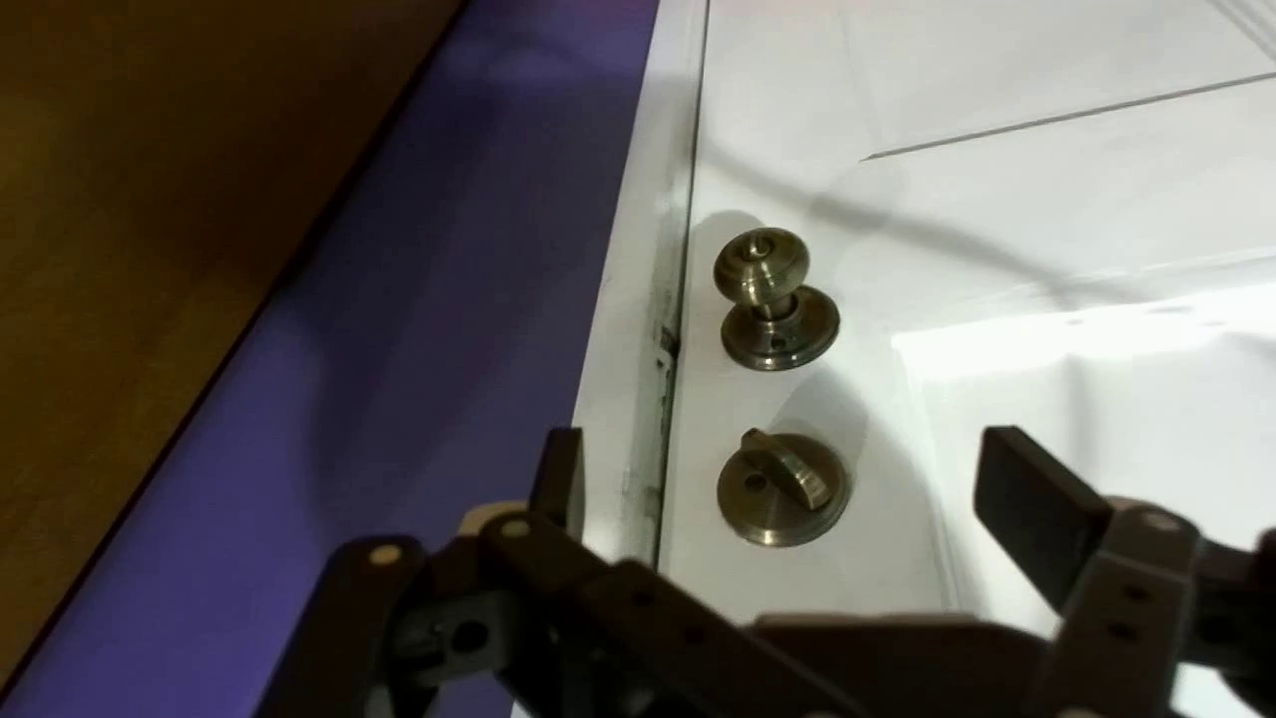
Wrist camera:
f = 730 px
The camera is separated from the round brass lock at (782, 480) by 33.8 centimetres.
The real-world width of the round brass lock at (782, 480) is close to 6.0 centimetres.
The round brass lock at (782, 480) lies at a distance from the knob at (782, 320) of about 10.5 centimetres.
